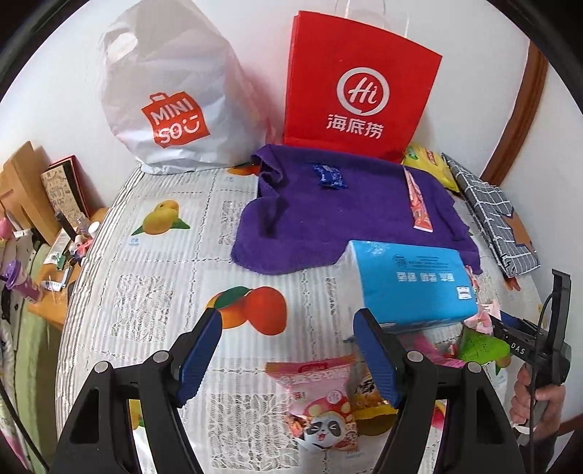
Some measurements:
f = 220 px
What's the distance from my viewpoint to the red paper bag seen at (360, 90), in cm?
26.3 cm
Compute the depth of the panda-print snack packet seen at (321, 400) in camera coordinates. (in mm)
131 mm
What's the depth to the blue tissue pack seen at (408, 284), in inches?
7.2 in
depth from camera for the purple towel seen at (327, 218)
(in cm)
30.0 cm
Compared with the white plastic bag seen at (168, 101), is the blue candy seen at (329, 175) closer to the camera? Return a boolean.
false
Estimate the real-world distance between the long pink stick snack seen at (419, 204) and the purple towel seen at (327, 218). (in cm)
16.9 cm
